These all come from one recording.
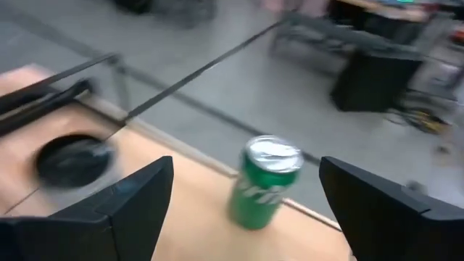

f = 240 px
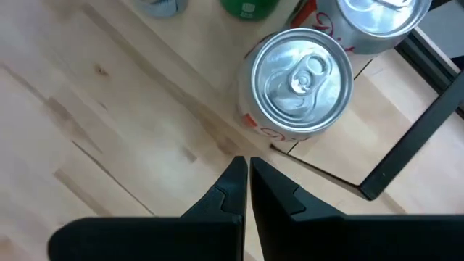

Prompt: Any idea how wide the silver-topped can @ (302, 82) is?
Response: About 5.8 centimetres

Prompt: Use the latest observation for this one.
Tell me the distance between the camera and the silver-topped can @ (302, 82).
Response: About 11.9 centimetres

